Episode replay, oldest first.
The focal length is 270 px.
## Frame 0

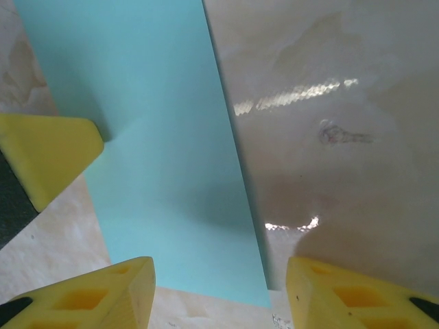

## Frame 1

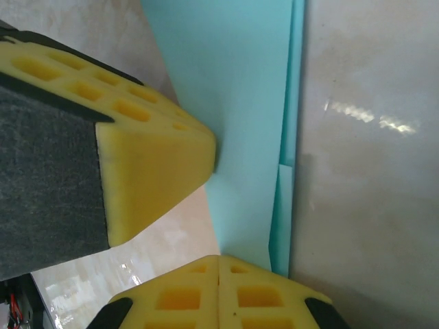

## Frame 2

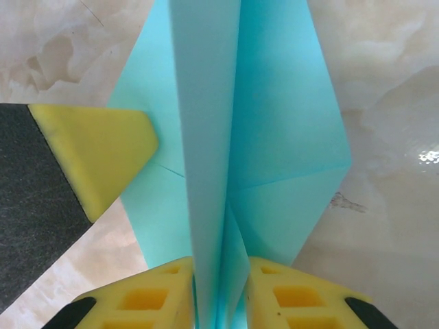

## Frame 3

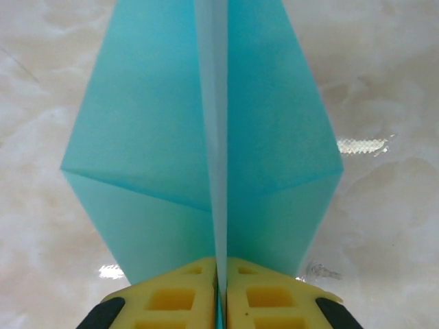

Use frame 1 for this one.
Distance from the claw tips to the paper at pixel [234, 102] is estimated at 2 inches.
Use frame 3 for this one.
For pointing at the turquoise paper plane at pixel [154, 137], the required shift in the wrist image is up.
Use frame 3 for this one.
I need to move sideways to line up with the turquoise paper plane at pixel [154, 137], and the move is 1 inch to the left.
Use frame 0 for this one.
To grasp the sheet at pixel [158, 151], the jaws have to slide left.
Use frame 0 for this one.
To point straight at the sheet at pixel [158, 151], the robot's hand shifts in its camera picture up.
